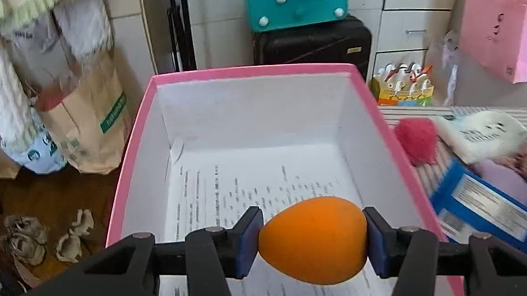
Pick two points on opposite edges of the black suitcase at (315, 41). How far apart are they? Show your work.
Physical size ≈ 35.2 cm
Opposite edges: (256, 33), (371, 49)
Size in the image = √((371 − 256)² + (49 − 33)²) = 116 px
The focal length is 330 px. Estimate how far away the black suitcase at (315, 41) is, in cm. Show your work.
Depth = focal length × physical size ÷ size in the image = 330 × 35.2 ÷ 116 = 100.1 cm
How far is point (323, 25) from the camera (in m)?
0.95
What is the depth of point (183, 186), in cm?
32.9
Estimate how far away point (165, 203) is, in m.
0.30
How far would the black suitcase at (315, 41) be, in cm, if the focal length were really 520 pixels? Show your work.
Depth = focal length × physical size ÷ size in the image = 520 × 35.2 ÷ 116 = 157.8 cm
